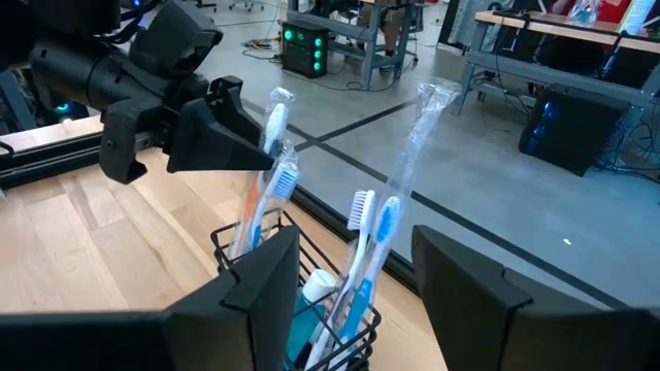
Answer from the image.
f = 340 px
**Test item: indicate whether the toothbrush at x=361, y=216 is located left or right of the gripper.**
right

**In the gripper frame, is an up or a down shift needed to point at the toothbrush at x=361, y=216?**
You'd move down.

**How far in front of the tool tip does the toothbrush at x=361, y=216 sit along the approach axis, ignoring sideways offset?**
Around 12 cm forward.

